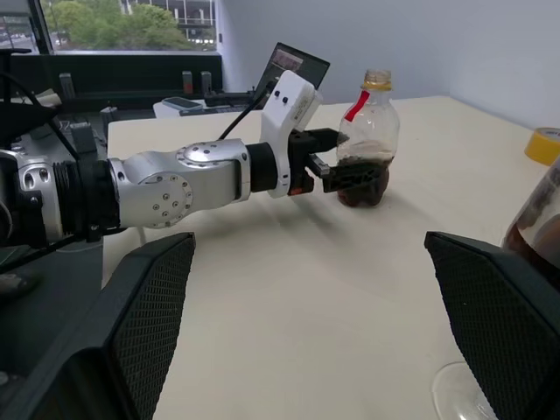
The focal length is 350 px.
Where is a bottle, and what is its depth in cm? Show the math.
Location: (368, 137)
Edge pixels: (360, 206), (376, 71)
Span in pixels = sqrt((376 - 360)^2 + (206 - 71)^2) = 136 px
True span: about 15.3 cm
Distance = focal length * true span / span in pixels = 350 * 15.3 / 136 = 39.4 cm
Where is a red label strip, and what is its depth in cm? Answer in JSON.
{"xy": [364, 96], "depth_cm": 35.5}
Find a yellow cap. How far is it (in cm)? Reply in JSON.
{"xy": [543, 148], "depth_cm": 54.0}
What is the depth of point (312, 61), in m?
0.87
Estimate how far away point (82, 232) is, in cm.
27.3
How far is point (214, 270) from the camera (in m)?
0.32
